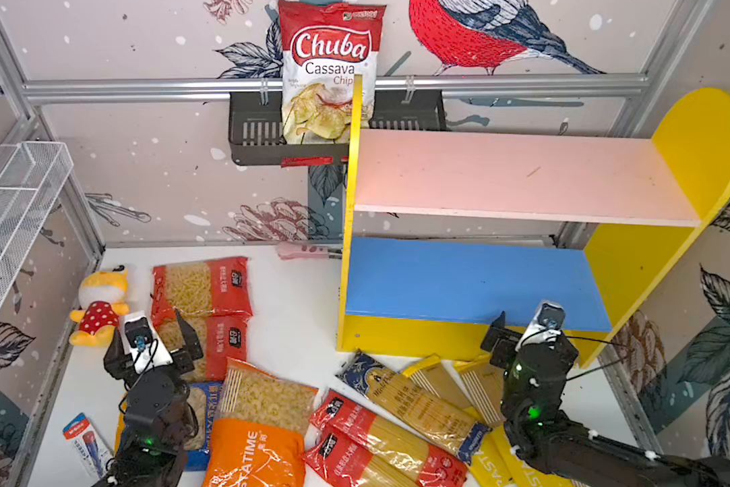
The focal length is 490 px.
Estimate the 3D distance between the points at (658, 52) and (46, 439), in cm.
133.7
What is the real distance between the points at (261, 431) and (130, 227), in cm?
66.5
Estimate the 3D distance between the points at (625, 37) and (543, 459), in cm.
77.8
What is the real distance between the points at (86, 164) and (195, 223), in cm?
27.9
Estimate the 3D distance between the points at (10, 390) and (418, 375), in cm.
79.1
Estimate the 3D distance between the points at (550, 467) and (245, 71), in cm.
84.7
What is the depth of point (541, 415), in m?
0.694
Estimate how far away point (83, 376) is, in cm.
100.6
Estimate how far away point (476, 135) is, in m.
0.846
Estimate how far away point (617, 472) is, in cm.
52.8
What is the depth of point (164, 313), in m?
1.051
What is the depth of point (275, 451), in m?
0.833
